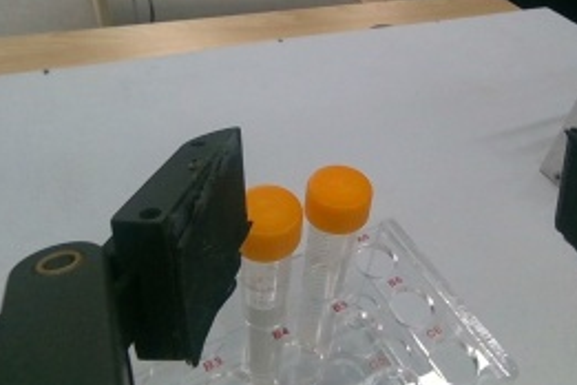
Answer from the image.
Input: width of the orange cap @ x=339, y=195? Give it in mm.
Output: My estimate is 20 mm.
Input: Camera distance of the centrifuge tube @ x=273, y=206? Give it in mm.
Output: About 139 mm.
